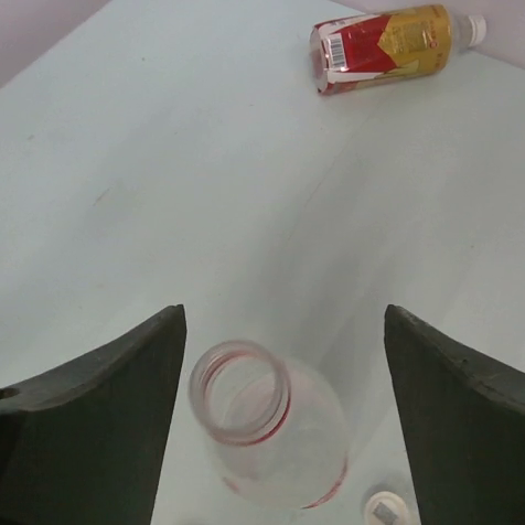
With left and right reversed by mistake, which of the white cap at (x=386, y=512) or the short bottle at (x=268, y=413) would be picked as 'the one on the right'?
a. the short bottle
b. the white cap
a
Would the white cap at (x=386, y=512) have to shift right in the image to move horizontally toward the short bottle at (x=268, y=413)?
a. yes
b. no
b
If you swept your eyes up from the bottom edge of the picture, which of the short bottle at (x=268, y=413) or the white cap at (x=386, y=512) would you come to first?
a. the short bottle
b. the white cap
b
